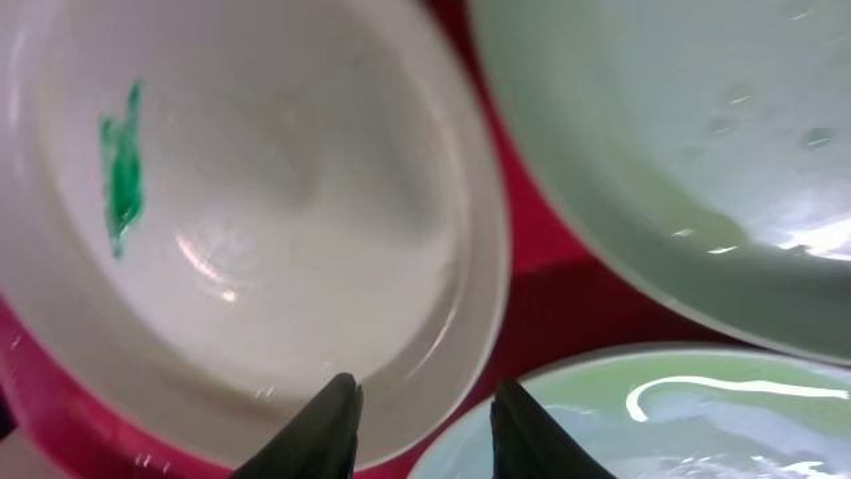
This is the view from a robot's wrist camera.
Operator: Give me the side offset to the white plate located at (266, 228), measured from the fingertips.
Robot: left: 2.1 in
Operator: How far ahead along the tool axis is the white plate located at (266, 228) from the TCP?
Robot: about 2.5 in
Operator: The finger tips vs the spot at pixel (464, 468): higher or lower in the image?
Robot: higher
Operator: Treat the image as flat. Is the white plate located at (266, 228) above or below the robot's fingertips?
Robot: above
